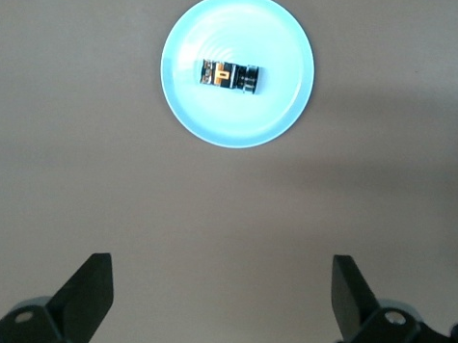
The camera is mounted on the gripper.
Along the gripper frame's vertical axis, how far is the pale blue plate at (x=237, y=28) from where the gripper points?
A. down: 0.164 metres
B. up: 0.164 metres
B.
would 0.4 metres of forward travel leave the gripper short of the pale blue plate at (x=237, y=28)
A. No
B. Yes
A.
